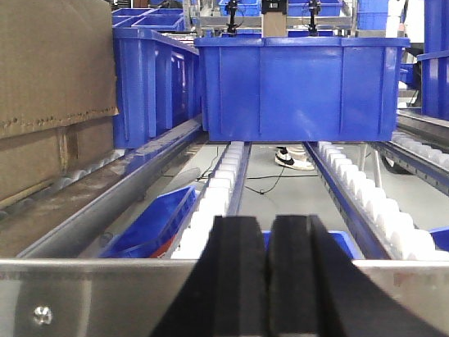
Query: In the real world, how long is the blue bin seen at <301, 88>? Use centimetres. Round it.
Result: 33cm
Query: Exceeds 10cm in width: the blue bin seen at <301, 88>? (yes/no)
Result: yes
Query: What distance is the blue bin seen at <301, 88> from the camera at? Use centimetres. Round it.
Result: 67cm
